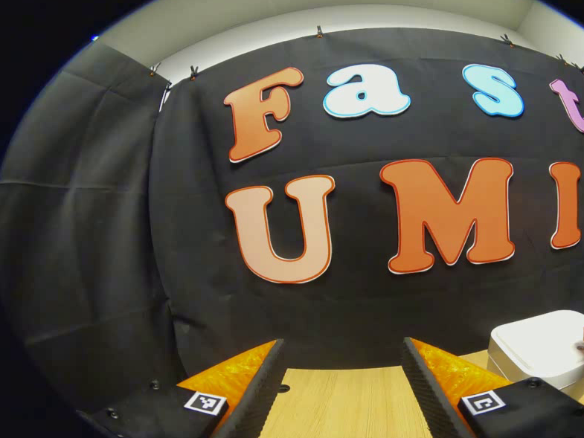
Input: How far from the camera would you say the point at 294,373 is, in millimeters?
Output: The camera is 545 mm from the point at 294,373.
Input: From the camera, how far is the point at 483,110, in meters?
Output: Depth: 0.414 m.
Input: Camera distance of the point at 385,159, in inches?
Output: About 19.7 in.
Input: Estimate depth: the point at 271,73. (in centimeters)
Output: Approximately 61.3 cm.
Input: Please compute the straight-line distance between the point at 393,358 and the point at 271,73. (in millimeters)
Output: It comes to 1017 mm.
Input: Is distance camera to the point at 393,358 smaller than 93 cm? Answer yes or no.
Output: yes
